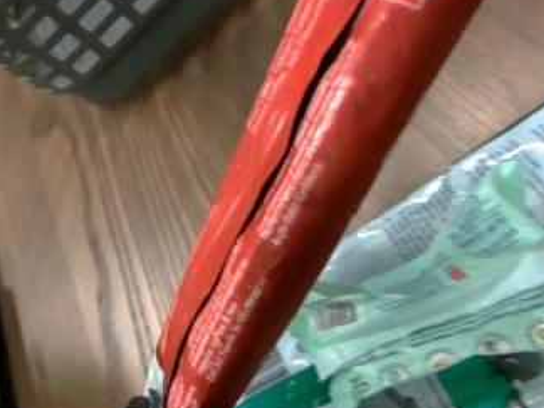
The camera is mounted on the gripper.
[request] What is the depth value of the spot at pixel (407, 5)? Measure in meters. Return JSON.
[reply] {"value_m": 0.057}
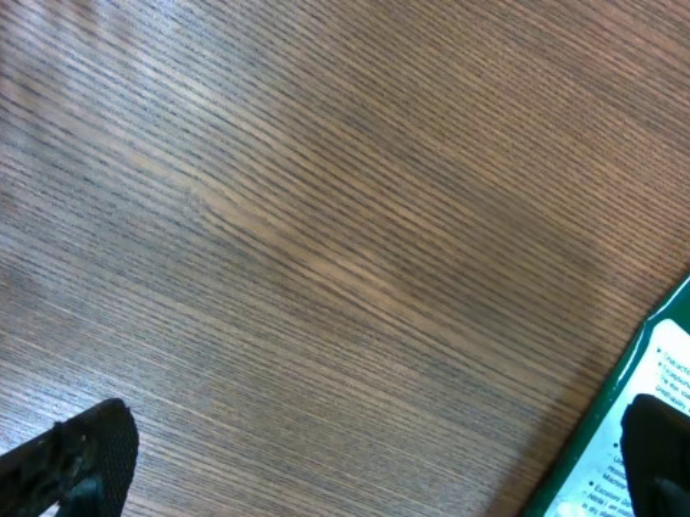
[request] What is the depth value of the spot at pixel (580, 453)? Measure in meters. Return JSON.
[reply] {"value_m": 0.161}
